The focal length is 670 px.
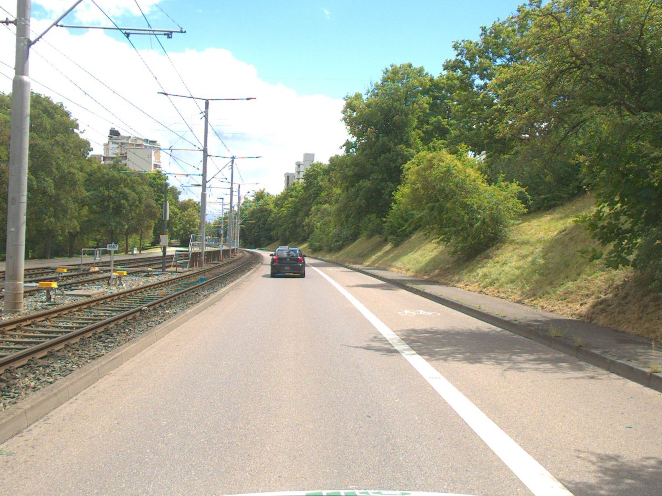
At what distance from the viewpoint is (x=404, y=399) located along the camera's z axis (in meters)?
6.87

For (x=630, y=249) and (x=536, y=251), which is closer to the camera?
(x=630, y=249)

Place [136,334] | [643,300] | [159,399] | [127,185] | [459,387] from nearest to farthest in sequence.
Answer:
[159,399] < [459,387] < [136,334] < [643,300] < [127,185]

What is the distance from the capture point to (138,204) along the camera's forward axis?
70740 mm

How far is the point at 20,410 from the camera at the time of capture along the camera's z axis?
5537 millimetres

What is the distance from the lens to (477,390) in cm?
744

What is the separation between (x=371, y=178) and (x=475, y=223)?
29435 mm

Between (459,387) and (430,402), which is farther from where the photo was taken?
(459,387)

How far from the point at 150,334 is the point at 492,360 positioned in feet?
16.7

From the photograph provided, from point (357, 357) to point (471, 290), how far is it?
13.0 m

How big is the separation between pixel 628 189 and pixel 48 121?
40.5 meters

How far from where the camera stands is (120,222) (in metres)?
69.0

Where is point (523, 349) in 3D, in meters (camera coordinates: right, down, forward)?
(2.96, 1.50, 10.34)

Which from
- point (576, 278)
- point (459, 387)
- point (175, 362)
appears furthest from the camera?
point (576, 278)

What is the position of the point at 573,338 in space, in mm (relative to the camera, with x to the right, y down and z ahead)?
(3737, 1335, 10355)

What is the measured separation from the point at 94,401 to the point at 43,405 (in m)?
0.66

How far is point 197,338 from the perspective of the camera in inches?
435

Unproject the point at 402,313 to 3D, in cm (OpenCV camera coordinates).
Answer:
(169, 149, 1582)

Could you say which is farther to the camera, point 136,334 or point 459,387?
point 136,334

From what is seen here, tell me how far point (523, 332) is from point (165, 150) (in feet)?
119

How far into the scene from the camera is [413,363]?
9.05 metres

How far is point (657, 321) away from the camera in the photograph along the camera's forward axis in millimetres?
11038

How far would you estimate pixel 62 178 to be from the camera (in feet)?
149
